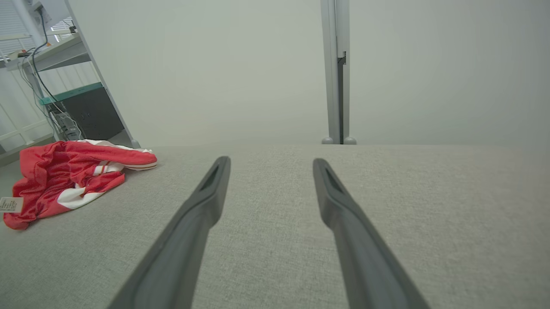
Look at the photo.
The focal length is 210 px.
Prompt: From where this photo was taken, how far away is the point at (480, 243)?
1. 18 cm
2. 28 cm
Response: 1

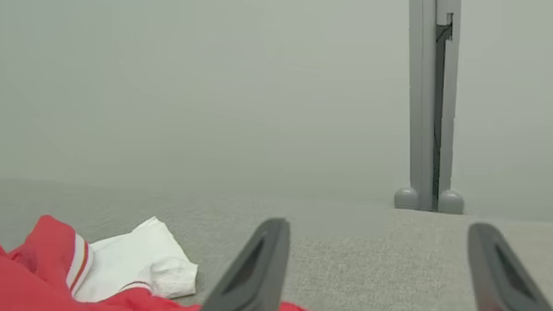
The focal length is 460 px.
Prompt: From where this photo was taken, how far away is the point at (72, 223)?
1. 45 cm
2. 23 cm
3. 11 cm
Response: 1

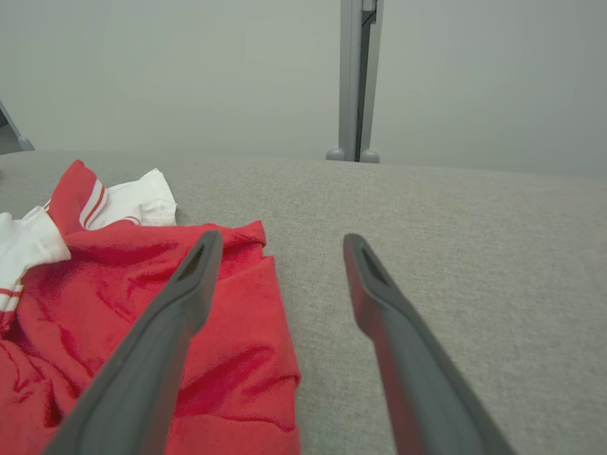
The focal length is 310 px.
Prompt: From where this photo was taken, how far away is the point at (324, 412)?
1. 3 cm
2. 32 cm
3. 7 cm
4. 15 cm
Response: 4

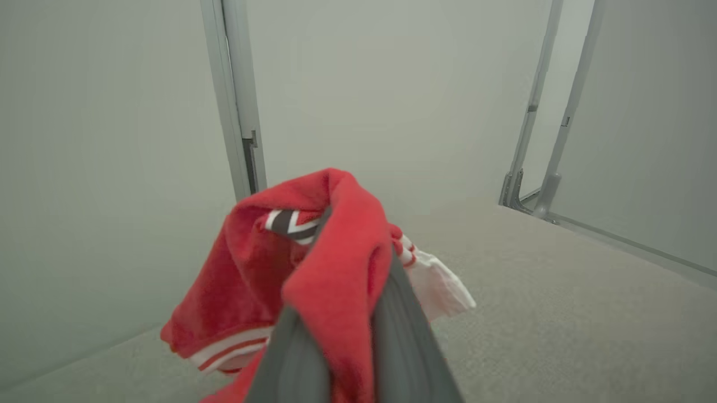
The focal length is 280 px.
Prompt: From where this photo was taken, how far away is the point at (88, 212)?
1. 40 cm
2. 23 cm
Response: 1

